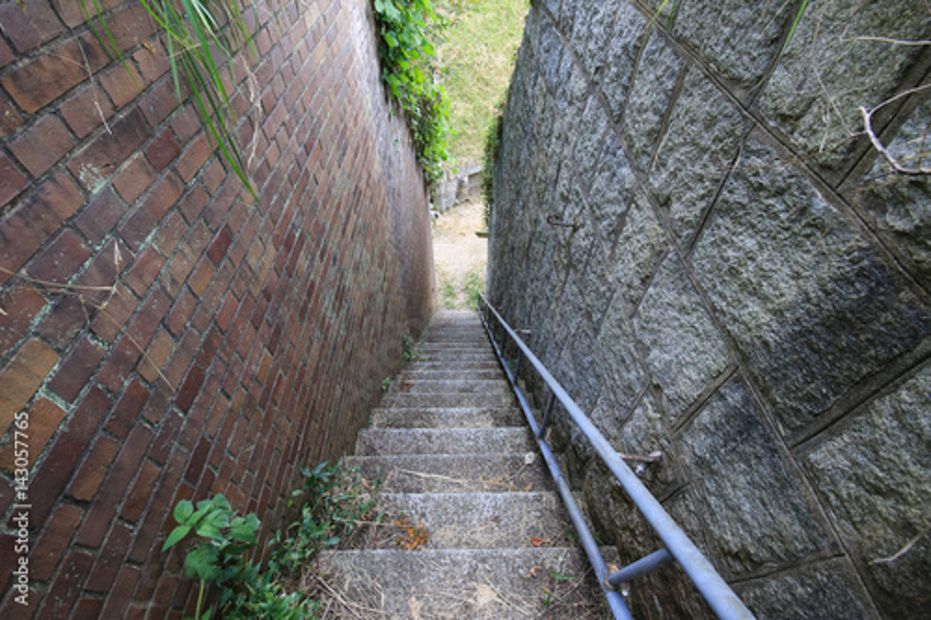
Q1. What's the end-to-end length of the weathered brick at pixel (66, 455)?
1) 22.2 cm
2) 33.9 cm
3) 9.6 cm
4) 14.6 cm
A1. 1

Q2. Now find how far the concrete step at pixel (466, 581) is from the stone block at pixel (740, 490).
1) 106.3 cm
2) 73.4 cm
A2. 2

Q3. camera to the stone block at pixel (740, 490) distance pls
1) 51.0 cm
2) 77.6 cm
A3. 2

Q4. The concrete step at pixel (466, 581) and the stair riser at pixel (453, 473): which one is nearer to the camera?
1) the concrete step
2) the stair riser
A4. 1

